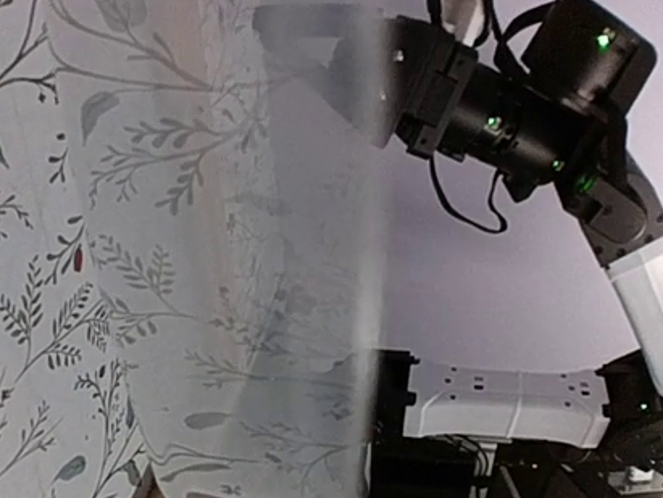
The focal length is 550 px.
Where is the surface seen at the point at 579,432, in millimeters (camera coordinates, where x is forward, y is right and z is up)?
(464, 237, -168)

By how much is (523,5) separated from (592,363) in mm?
496

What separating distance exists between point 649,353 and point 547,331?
1.071 ft

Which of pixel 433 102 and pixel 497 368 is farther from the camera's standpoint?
pixel 497 368

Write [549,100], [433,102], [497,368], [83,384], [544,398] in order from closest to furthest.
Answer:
[83,384], [433,102], [549,100], [544,398], [497,368]

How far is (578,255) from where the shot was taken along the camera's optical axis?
2.093 ft

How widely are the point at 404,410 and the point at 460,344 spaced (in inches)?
11.02

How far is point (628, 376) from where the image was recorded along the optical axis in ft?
1.50

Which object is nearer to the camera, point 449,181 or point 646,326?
point 646,326

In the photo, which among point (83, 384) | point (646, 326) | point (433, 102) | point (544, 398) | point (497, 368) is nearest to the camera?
point (83, 384)

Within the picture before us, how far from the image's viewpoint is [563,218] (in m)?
0.62

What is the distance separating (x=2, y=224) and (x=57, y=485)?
121 mm

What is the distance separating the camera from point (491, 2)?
27.1cm

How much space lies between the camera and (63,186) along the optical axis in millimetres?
213

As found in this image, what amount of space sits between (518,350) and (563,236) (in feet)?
0.61

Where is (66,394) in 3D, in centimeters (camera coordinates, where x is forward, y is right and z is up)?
(21.8, -11.7, -6.4)

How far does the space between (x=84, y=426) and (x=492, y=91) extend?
0.923ft

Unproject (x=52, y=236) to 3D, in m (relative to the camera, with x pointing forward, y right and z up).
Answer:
(0.207, -0.115, 0.006)

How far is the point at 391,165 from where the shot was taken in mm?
615

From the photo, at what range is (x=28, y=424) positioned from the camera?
190 millimetres

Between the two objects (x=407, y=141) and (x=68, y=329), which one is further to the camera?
(x=407, y=141)

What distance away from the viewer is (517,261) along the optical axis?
0.66 m

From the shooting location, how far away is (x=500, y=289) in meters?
0.68
